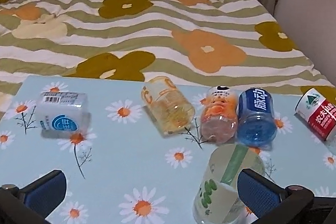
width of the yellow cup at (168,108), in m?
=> 0.063 m
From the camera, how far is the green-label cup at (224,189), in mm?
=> The green-label cup at (224,189) sits about 248 mm away.
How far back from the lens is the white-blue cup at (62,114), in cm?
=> Close to 37.5 cm.
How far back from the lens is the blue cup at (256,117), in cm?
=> Close to 38.5 cm.
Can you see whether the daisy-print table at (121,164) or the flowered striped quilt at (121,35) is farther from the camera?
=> The flowered striped quilt is deeper.
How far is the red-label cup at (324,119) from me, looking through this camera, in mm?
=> The red-label cup at (324,119) sits about 415 mm away.
